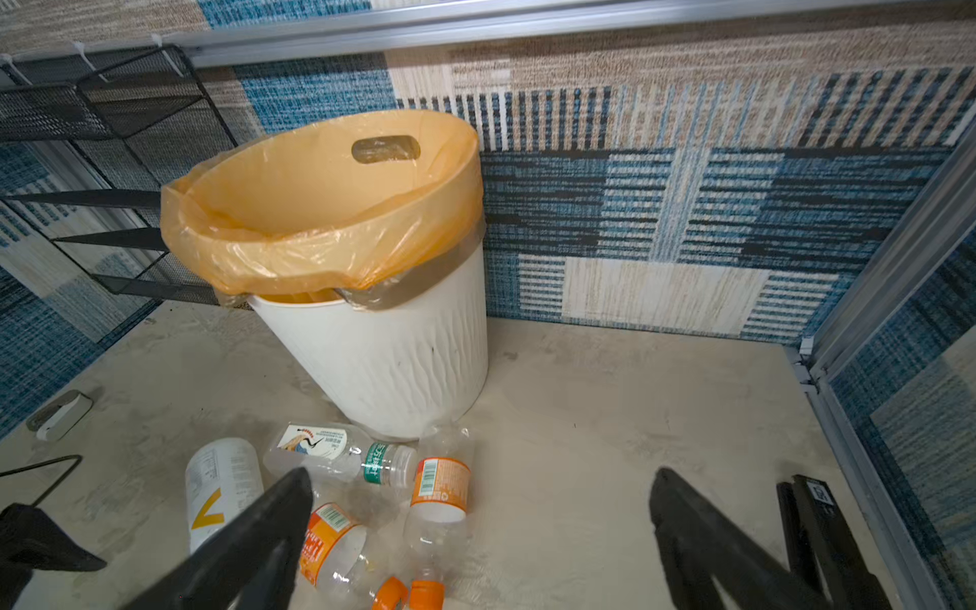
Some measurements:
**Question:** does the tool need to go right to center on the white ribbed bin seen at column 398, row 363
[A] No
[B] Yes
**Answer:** A

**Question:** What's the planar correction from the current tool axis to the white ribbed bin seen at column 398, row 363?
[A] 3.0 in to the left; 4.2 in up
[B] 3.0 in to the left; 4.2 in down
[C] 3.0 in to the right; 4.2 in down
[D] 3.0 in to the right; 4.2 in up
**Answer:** B

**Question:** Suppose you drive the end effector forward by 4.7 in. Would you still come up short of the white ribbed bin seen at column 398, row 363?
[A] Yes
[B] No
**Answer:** A

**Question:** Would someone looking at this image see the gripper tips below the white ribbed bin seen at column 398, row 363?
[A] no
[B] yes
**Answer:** B

